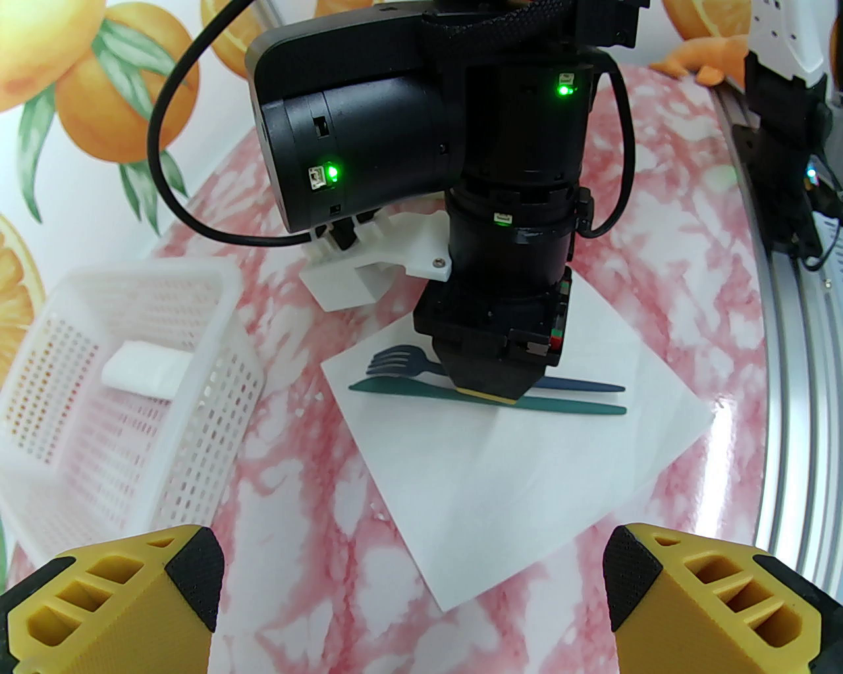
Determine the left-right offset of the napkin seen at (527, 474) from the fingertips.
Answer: 8.0 centimetres right
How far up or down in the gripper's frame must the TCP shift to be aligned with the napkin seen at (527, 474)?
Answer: 10.3 centimetres down
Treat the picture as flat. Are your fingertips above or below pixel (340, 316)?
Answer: Below
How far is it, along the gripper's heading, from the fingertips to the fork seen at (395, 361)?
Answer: Roughly 20.5 centimetres
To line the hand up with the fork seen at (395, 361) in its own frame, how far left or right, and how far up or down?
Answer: 0.4 centimetres right / 7.1 centimetres down
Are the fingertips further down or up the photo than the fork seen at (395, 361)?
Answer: Down
